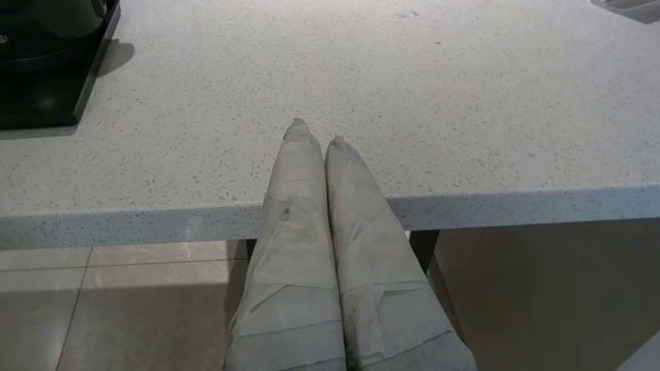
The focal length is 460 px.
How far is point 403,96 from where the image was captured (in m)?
0.427

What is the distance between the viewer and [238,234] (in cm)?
34.5

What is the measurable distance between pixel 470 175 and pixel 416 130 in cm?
6.1

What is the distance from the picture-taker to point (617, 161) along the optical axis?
1.268 ft

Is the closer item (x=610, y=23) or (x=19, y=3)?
(x=19, y=3)

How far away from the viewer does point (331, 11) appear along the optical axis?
53.6 cm

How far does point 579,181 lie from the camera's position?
0.368 m

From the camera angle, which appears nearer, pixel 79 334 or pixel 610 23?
pixel 610 23

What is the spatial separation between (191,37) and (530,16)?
1.266 ft

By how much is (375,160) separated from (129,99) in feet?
0.738

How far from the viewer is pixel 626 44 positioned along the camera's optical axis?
1.704 feet

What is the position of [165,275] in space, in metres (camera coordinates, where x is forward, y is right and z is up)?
(1.217, -0.450, -0.247)

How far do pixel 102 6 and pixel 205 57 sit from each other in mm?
128

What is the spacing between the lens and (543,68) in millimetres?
477

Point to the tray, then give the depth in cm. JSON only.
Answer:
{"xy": [58, 109], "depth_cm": 38.1}

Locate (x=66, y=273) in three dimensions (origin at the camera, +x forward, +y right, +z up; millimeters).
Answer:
(1194, -726, -243)

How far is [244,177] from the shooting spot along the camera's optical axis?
34.3 cm

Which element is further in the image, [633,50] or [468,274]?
[468,274]
